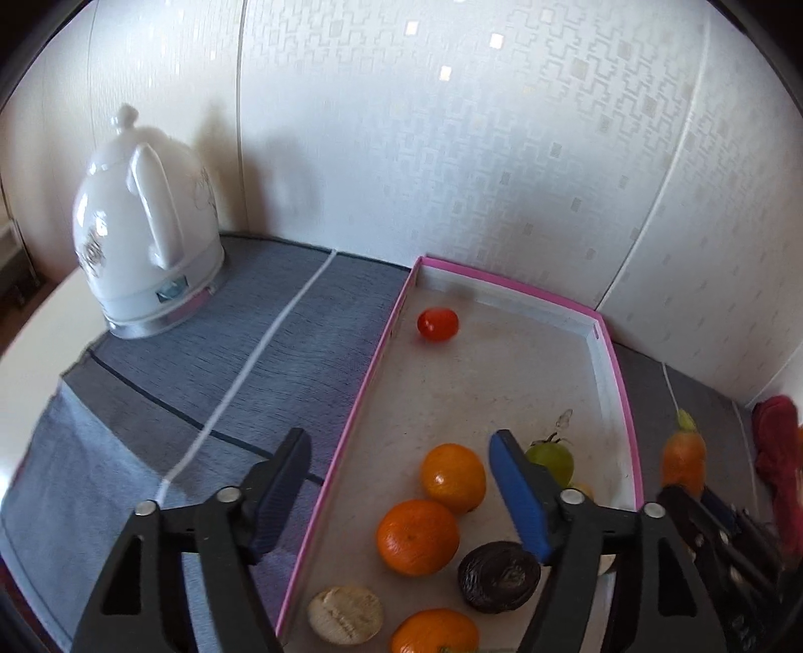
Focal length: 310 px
Q: The red tomato @ <438, 324> — how wide is it in reality in millimetres? Digits only.
A: 31
Q: Order the white ceramic kettle @ <146, 236> and the dark purple fruit @ <497, 578> by distance to the camera: which is closest?
A: dark purple fruit
Q: How long would a straight line from the white ceramic kettle @ <146, 236> to the shallow pink-rimmed tray @ <372, 382> be in millimetres? Digits only.
A: 199
Q: Find which of the shallow pink-rimmed tray @ <372, 382> and the red tomato @ <438, 324> lies farther from the camera.
A: red tomato
